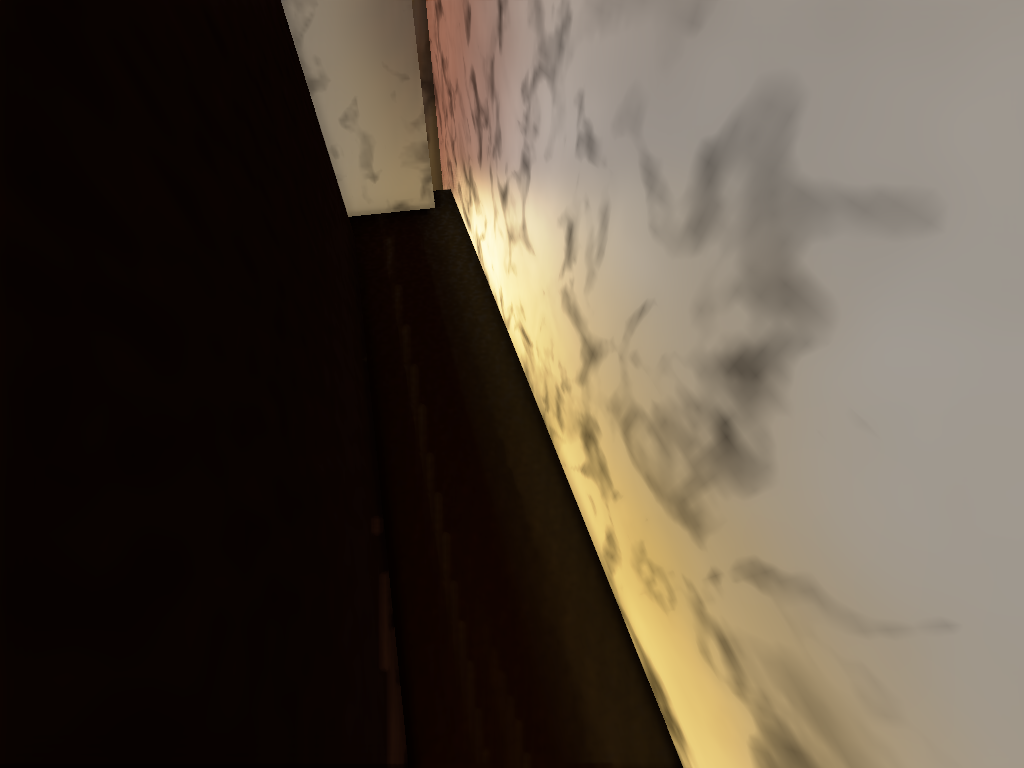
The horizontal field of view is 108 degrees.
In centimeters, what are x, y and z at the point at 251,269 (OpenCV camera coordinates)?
(-5.8, -2.6, 8.3)

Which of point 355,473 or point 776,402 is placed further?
point 355,473

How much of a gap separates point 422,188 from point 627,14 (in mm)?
269

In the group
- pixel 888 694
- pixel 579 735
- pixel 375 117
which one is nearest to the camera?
pixel 888 694

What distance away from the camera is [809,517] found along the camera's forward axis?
64 mm

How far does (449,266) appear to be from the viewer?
11.20 inches

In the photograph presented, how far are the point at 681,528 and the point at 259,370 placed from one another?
109mm

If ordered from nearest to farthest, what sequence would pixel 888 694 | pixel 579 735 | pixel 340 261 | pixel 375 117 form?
pixel 888 694
pixel 579 735
pixel 340 261
pixel 375 117

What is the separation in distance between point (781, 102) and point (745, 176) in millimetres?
10

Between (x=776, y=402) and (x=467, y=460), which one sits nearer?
(x=776, y=402)

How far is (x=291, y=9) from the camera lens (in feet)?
0.71

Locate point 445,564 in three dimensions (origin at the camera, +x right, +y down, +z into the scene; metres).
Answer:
(-0.029, 0.079, 0.163)

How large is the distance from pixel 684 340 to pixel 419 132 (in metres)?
0.29

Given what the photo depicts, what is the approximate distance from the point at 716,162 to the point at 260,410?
0.319ft

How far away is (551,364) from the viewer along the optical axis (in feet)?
0.58

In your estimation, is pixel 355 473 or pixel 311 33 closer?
pixel 355 473

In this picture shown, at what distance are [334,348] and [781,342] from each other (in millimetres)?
143

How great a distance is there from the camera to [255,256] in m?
0.09

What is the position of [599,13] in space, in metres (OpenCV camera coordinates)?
(0.021, -0.089, 0.090)

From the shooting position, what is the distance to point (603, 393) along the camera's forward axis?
0.13 m

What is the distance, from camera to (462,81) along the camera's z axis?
0.23 meters

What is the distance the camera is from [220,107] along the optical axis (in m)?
0.09

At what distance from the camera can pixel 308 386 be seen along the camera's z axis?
106 mm
